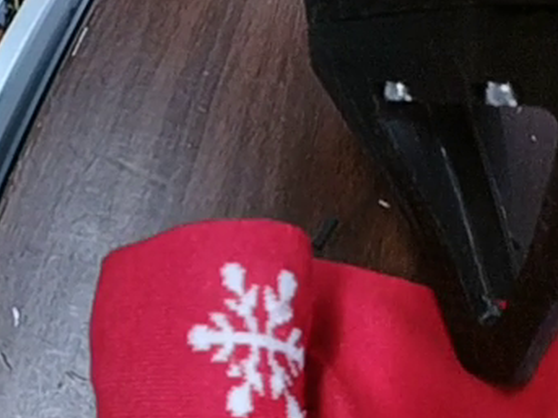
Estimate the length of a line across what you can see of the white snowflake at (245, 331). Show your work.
True size ≈ 2.1 cm
Edges: (245, 283), (245, 417)
Size in the image = 417 − 283 = 134 px
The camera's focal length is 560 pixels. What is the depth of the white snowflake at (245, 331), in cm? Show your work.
Depth = focal length × true size ÷ size in the image = 560 × 2.1 ÷ 134 = 8.8 cm
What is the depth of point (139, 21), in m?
0.158
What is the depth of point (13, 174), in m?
0.140
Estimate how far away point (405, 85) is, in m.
0.091
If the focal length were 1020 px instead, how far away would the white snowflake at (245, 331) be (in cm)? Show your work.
Depth = focal length × true size ÷ size in the image = 1020 × 2.1 ÷ 134 = 16.0 cm
